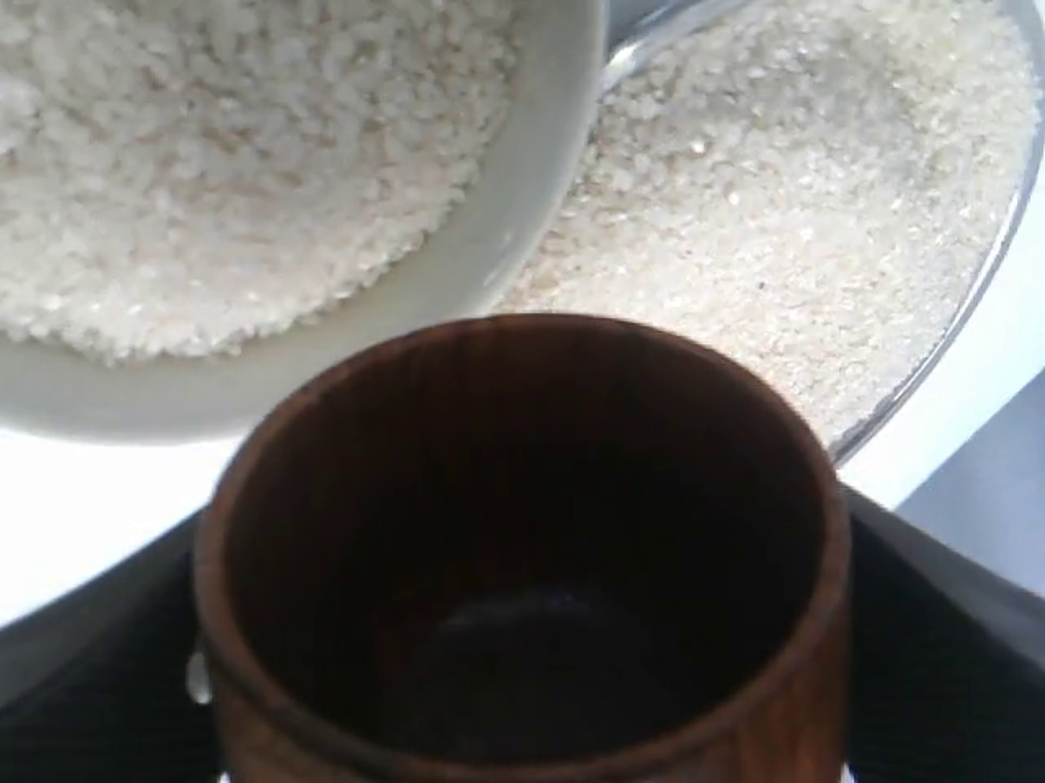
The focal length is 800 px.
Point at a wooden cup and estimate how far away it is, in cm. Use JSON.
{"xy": [523, 539], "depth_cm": 13.0}
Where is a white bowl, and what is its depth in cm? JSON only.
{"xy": [547, 178], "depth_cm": 15.4}
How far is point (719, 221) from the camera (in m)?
0.204
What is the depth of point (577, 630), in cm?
13.1
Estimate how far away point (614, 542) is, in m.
0.129
